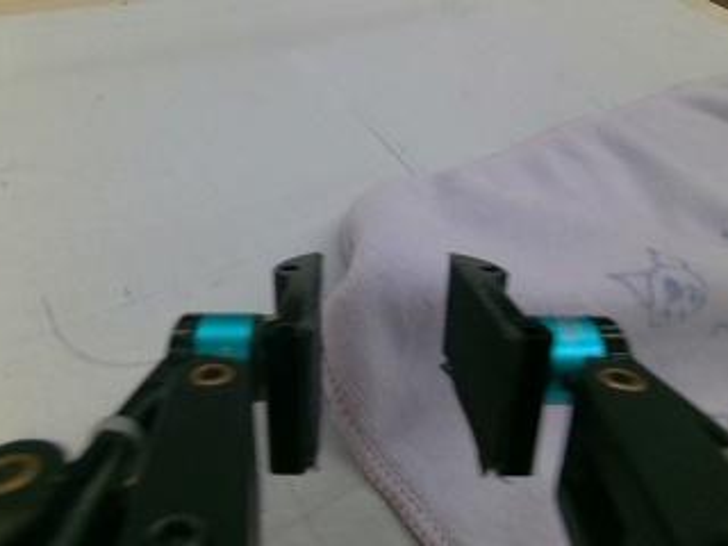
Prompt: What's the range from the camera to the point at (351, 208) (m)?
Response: 0.185 m.

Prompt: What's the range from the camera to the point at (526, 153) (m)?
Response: 0.224 m.

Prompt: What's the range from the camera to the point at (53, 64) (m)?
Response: 0.225 m.

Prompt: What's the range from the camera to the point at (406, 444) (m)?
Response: 0.125 m.

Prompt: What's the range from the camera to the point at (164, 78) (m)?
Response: 0.230 m.

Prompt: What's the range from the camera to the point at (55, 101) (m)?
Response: 0.207 m.

